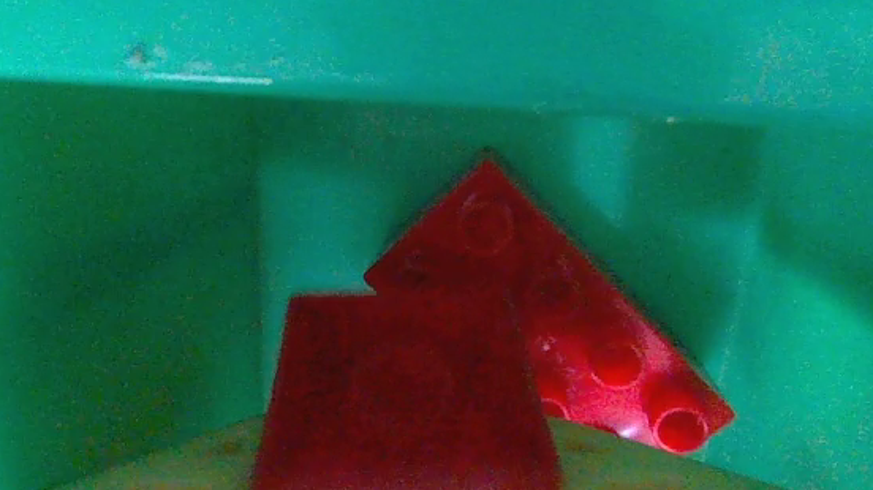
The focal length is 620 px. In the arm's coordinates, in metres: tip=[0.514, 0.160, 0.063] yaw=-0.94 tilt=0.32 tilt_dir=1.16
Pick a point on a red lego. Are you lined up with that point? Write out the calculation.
Red lego: at (405, 430)
Going straight down, the gripper lands at: (400, 444)
Offset right in the picture ≈ 0.005 m
Offset up in the picture ≈ 0.015 m
Picture right, in the arm's axes = (cos(yaw), sin(yaw)) = (cos(-0.94), sin(-0.94)) = (0.590, -0.808)
Picture up, in the arm's axes = (-sin(yaw), cos(yaw)) = (0.808, 0.590)
Move = offset right * picture right + offset up * picture up = 0.005 * (0.590, -0.808) + 0.015 * (0.808, 0.590) = (0.015, 0.005) m
Target = tip + move = (0.514, 0.160) + (0.015, 0.005) = (0.529, 0.165) m
Length of the move = sqrt(0.015^2 + 0.005^2) = 0.016 m
Lined up (within 0.02 m)? 0.016 < 0.02, so yes
